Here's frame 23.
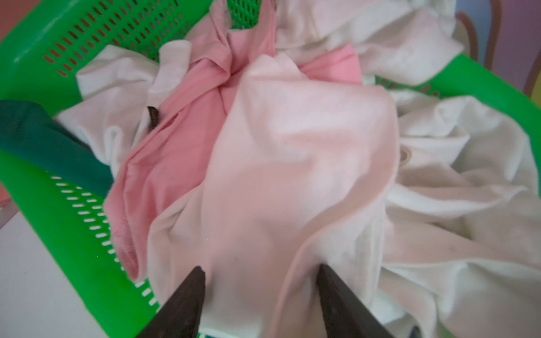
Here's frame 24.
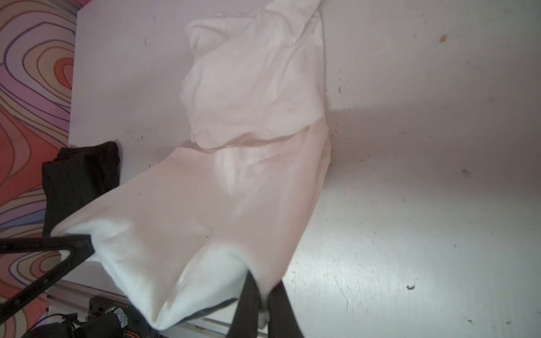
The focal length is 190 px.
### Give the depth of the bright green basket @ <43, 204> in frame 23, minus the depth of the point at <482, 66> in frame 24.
-6.3 cm

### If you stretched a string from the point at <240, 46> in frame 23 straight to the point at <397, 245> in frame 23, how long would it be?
19.9 cm

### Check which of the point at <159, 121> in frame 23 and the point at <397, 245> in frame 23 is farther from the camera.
the point at <159, 121> in frame 23

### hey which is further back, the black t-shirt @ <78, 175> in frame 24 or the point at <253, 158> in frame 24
the black t-shirt @ <78, 175> in frame 24

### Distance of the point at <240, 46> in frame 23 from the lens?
18.9 cm

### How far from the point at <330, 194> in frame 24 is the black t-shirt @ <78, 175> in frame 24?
48.8 cm

